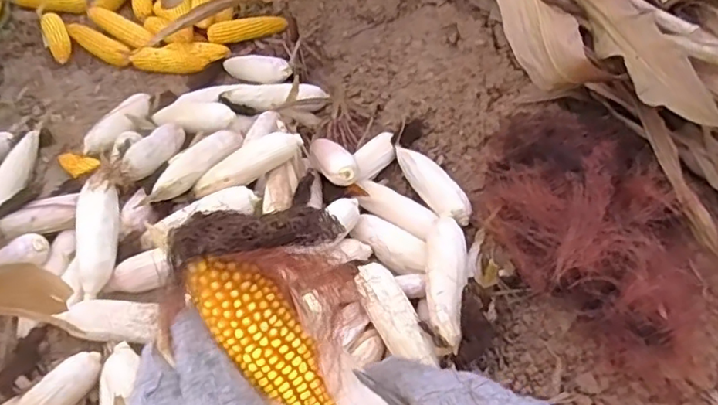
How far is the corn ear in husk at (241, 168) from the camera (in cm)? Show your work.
Opposite edges: (194, 196), (299, 134)
Actual size ≈ 20.6 cm
Apparent size = √((299 − 194)² + (196 − 134)²) = 122 px
Focal length ≈ 580 px
Depth = focal length × actual size / apparent size = 580 × 20.6 / 122 = 97.9 cm
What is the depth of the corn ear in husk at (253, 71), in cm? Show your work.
Opposite edges: (224, 69), (292, 69)
Actual size ≈ 14.9 cm
Apparent size = 292 − 224 = 68 px
Depth = focal length × actual size / apparent size = 580 × 14.9 / 68 = 127.1 cm
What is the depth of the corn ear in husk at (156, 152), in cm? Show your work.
Opposite edges: (122, 175), (180, 126)
Actual size ≈ 13.7 cm
Apparent size = √((180 − 122)² + (175 − 126)²) = 76 px
Depth = focal length × actual size / apparent size = 580 × 13.7 / 76 = 104.6 cm
